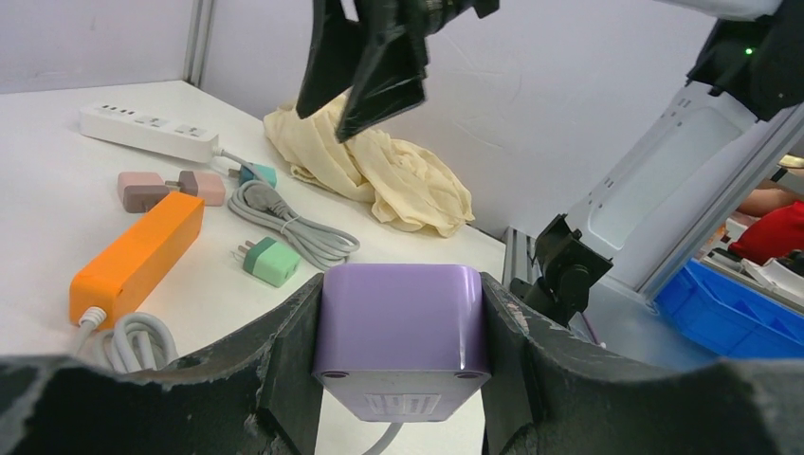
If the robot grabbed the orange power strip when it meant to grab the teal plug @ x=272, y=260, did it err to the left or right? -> left
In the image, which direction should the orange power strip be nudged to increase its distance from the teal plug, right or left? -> left
